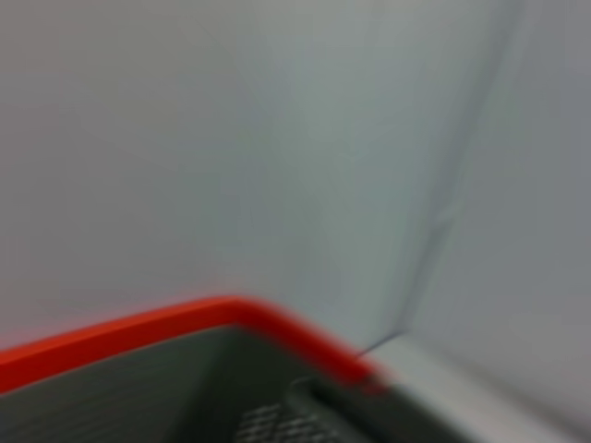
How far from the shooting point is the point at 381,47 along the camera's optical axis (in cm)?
53.5

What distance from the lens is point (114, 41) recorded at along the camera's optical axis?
11.90 inches

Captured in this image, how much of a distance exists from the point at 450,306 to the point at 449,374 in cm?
10.6

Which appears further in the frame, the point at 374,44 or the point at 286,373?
the point at 374,44

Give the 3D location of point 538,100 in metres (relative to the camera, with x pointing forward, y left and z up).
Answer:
(0.755, -0.331, 0.166)

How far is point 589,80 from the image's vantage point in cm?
72.5

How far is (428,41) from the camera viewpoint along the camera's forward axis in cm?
61.3

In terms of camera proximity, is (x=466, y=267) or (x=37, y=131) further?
(x=466, y=267)

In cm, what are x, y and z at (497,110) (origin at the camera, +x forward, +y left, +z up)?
(77.9, -28.5, 15.8)

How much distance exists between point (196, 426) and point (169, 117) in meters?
0.260

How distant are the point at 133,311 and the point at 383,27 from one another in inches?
13.19

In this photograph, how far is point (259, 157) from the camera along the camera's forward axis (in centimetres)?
44.7

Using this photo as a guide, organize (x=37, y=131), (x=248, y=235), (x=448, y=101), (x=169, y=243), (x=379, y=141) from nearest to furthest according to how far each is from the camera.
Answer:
1. (x=37, y=131)
2. (x=169, y=243)
3. (x=248, y=235)
4. (x=379, y=141)
5. (x=448, y=101)

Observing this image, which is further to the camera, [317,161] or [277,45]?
[317,161]

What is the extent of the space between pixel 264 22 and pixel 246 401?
290mm

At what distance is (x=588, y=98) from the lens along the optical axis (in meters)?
0.727

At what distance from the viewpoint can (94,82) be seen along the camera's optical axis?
30.2 cm

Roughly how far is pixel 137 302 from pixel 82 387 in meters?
0.065

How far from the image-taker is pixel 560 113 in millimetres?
745

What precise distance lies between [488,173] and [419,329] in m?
0.259

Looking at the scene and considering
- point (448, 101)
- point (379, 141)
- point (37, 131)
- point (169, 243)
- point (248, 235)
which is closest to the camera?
point (37, 131)

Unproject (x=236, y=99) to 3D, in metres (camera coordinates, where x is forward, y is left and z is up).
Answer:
(0.397, 0.037, 0.089)

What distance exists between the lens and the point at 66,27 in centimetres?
27.8
